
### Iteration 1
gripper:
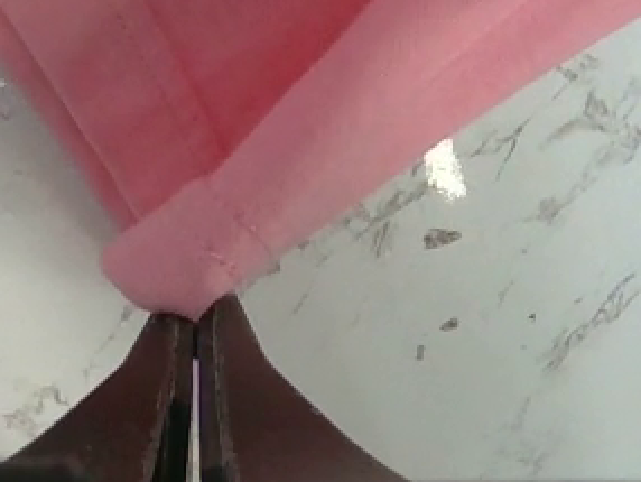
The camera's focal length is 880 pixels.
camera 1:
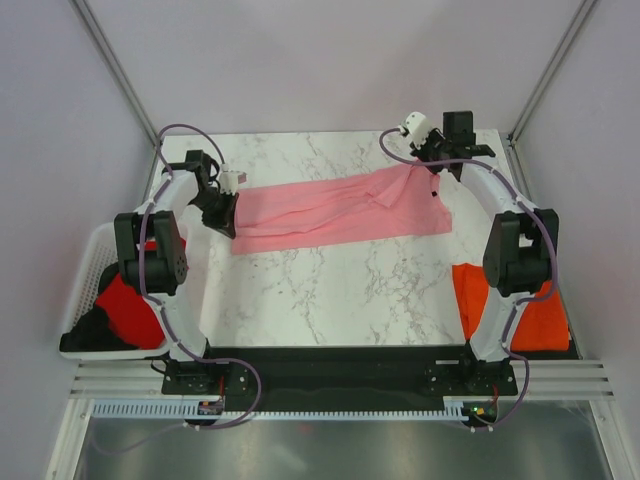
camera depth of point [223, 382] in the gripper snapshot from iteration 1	10.1 centimetres.

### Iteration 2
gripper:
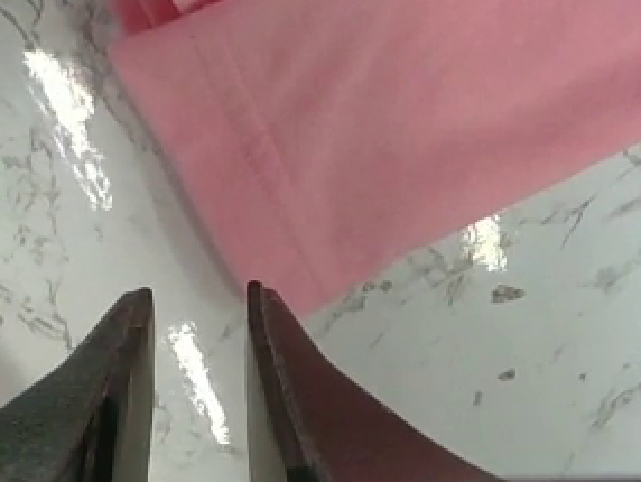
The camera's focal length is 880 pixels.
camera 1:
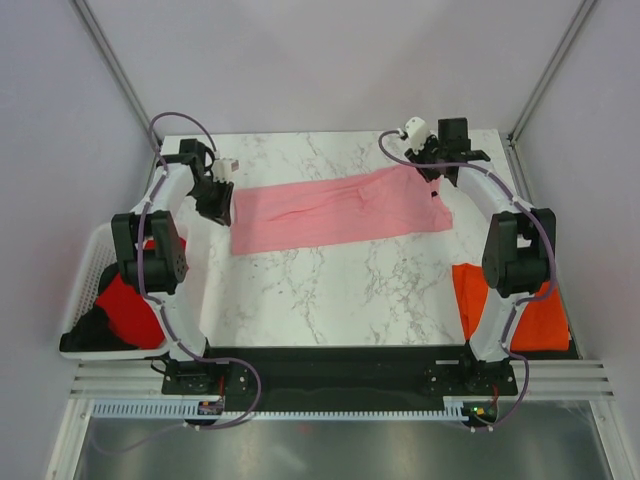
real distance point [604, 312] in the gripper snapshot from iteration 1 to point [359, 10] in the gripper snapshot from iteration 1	14.3 centimetres.

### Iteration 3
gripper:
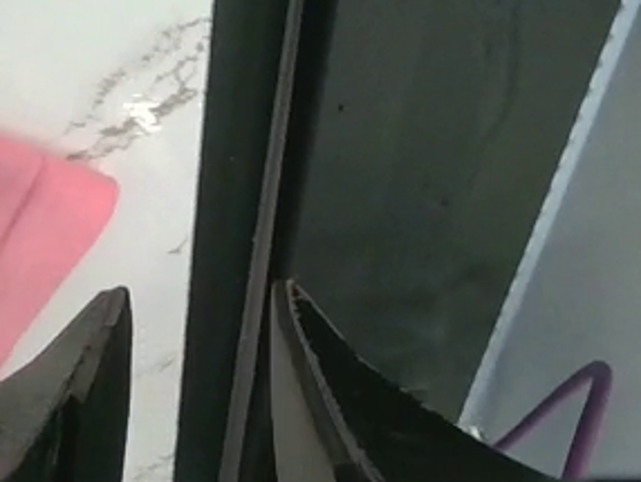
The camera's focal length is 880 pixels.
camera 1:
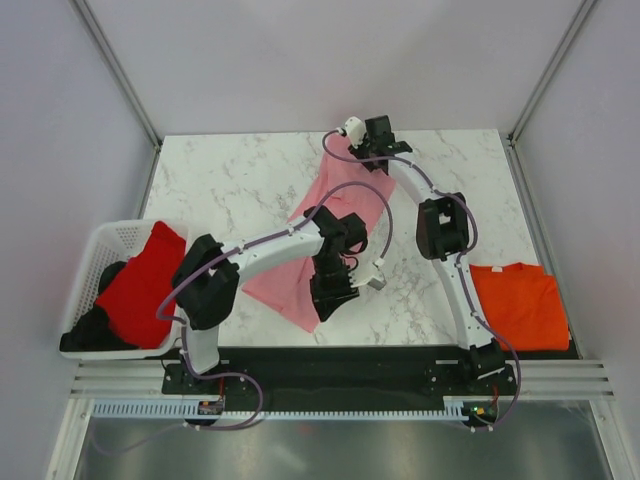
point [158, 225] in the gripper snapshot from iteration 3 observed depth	25.1 centimetres.
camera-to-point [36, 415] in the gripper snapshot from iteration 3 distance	8.8 centimetres.
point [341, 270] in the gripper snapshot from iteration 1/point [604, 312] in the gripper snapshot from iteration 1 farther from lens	Point [604, 312] in the gripper snapshot from iteration 1.
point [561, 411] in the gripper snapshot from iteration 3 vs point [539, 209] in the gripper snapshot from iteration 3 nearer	Point [539, 209] in the gripper snapshot from iteration 3.
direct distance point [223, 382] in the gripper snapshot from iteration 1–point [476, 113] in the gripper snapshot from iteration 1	11.7 centimetres.
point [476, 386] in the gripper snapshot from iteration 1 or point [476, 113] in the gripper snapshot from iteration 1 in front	Point [476, 113] in the gripper snapshot from iteration 1.
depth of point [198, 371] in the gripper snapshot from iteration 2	24.5 centimetres.
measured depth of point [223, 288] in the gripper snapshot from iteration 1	14.4 centimetres.
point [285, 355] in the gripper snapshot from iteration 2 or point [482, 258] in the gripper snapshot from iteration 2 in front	Point [285, 355] in the gripper snapshot from iteration 2.
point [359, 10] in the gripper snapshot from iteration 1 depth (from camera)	17.7 centimetres.
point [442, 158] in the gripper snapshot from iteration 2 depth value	22.7 centimetres.
